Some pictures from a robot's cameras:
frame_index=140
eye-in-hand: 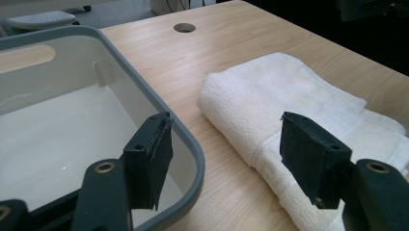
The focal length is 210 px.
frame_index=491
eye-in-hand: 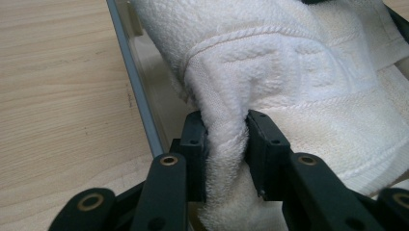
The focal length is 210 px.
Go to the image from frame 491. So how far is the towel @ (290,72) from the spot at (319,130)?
About 1.5 inches apart.
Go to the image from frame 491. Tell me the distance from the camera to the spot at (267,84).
4.3 inches or so.
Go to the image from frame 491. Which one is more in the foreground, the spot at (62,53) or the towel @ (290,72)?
The towel @ (290,72), I think.
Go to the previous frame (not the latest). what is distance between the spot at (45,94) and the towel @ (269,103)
Roughly 11.4 inches.
